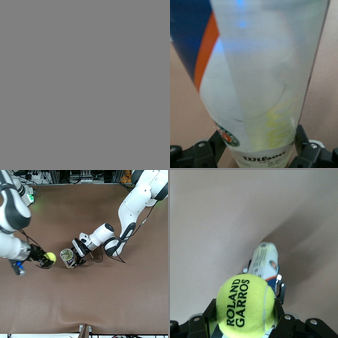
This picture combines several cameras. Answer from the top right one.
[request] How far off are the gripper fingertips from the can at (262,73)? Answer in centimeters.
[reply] 11.6 cm
